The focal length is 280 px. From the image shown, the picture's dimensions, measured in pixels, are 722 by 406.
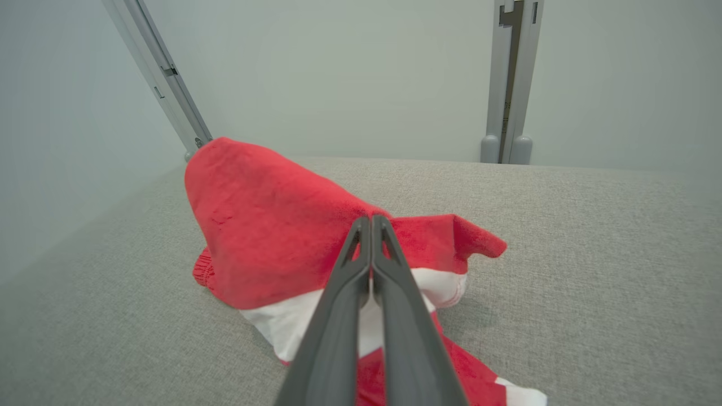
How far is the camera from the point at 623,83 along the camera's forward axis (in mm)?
501

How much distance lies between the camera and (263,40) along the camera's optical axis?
748 millimetres

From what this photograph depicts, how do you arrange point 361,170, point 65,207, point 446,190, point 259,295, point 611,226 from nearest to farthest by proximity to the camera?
point 259,295
point 611,226
point 446,190
point 361,170
point 65,207

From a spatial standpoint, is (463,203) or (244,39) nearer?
(463,203)

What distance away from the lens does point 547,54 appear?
1.728 ft

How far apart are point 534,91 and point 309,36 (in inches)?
21.24

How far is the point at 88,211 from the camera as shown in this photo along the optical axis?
72.2 cm

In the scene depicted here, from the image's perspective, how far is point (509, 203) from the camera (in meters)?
0.27

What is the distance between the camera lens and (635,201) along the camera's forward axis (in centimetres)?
24.8

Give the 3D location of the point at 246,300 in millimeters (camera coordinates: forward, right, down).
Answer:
(150, -61, 53)

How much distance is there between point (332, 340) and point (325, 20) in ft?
2.49

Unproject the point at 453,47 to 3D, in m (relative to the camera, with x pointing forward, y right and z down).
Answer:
(0.588, 0.199, -0.332)

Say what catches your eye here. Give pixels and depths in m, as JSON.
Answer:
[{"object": "cloth", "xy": [265, 237], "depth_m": 0.140}]

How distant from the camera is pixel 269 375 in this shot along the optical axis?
18.3cm

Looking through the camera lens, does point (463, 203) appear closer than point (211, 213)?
No

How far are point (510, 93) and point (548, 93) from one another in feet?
0.24

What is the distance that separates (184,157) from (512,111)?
0.99 metres

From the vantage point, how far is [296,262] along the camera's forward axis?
5.22 inches
